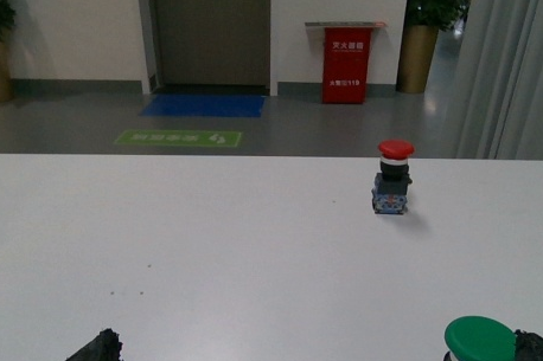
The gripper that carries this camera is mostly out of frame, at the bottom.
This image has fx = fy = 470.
the red cap or the green button closer to end-of-arm tool:
the green button
